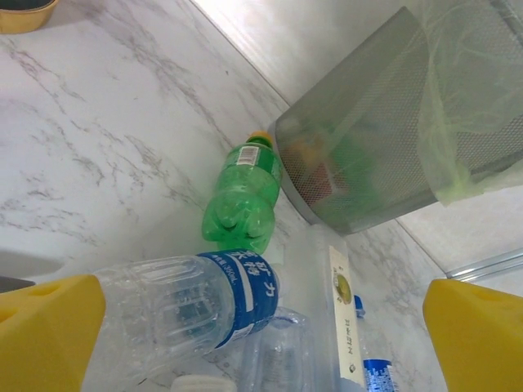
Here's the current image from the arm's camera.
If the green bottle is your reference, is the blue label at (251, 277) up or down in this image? Down
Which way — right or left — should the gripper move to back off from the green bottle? Right
